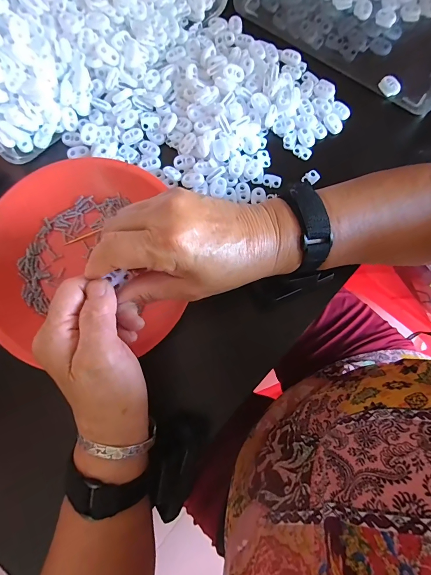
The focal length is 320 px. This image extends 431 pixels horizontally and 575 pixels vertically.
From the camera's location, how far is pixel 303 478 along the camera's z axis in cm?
26.3

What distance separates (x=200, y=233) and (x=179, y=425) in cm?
16.0

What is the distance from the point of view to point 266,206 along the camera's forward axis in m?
0.245

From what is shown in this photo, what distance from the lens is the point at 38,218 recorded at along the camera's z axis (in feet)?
1.072

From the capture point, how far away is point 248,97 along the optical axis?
12.99 inches

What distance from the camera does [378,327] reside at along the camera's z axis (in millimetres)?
485

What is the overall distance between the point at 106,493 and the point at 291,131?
357 millimetres

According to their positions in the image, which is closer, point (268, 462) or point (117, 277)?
point (117, 277)

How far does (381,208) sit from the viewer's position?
0.248 m

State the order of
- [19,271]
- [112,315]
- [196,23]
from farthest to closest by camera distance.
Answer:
[196,23] → [19,271] → [112,315]

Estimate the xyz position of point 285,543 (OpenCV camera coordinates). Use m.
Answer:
(0.050, 0.182, 0.231)

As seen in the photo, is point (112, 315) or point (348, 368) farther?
point (348, 368)

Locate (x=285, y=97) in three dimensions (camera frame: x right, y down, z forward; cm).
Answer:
(7.2, -19.7, 32.9)

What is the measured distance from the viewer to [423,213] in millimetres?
250

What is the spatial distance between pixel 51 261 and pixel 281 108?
27.9 centimetres

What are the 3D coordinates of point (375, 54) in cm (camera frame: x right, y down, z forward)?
(17.4, -25.4, 34.0)

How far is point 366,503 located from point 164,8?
0.476m

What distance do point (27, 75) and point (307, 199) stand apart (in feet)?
0.967

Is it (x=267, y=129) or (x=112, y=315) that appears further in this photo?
(x=267, y=129)

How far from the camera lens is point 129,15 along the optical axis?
0.321 meters

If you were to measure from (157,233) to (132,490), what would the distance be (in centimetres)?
17.9

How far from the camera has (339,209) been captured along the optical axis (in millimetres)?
246

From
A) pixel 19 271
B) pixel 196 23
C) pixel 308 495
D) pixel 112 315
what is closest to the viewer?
pixel 112 315
